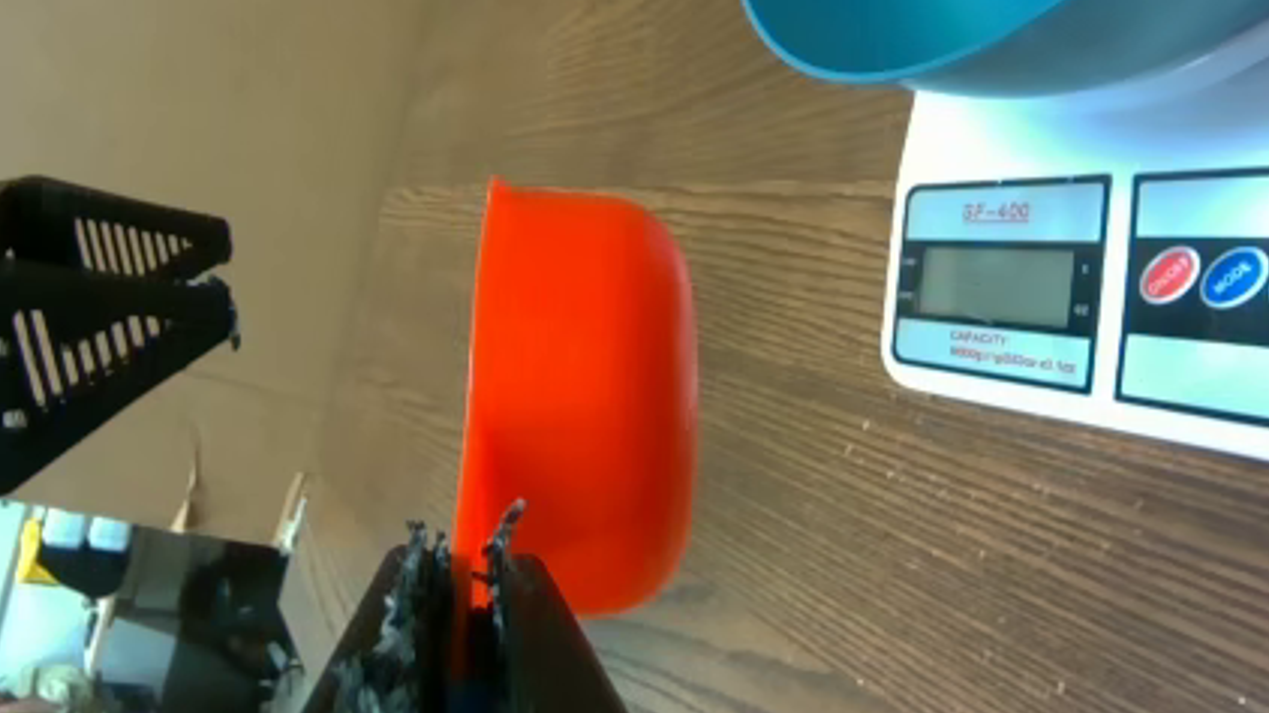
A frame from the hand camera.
Q: Any idea how wide the display is? Report lengths in meters.
A: 0.021
Q: Which is the far one, the white scale or the display?
A: display
Q: Estimate, in the real 3D scene, the distance from the white scale near <1177, 260> to the display near <1002, 287>. Report lengths in meters.
A: 0.048
